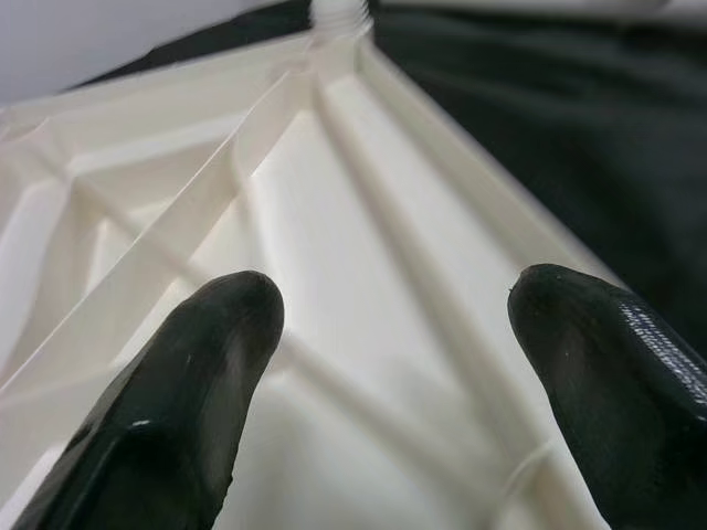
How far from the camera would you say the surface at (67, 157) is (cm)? 30.8 centimetres
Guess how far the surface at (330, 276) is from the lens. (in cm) 18.7 centimetres
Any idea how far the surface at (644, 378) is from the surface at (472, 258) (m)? 0.116 metres
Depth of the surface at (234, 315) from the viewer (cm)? 7.9 centimetres
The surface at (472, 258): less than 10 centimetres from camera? no
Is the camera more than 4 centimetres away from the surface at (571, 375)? yes
